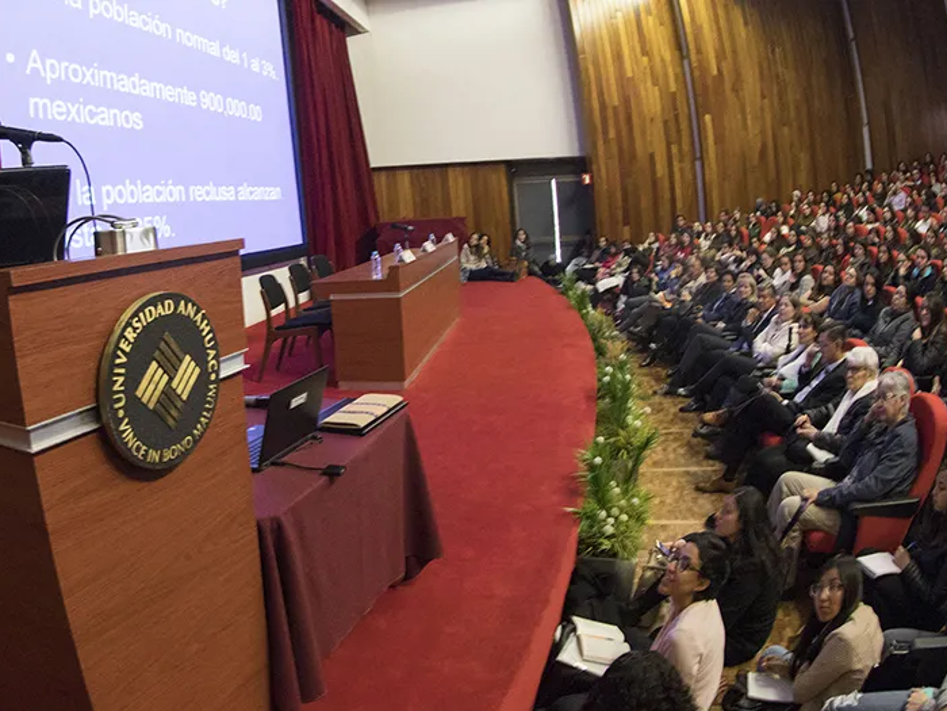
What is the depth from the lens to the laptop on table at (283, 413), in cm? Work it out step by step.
Edge pixels: (326, 368), (253, 470)
Physical span parallel to the image plane ≈ 31.7 cm
Span in the image = √((326 − 253)² + (470 − 368)²) = 125 px
Focal length ≈ 850 px
Depth = focal length × physical span / span in the image = 850 × 31.7 / 125 = 215.6 cm
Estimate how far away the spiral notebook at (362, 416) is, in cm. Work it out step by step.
Edge pixels: (319, 428), (406, 401)
Physical span parallel to the image plane ≈ 25.7 cm
Span in the image = √((406 − 319)² + (428 − 401)²) = 91 px
Depth = focal length × physical span / span in the image = 850 × 25.7 / 91 = 240.1 cm
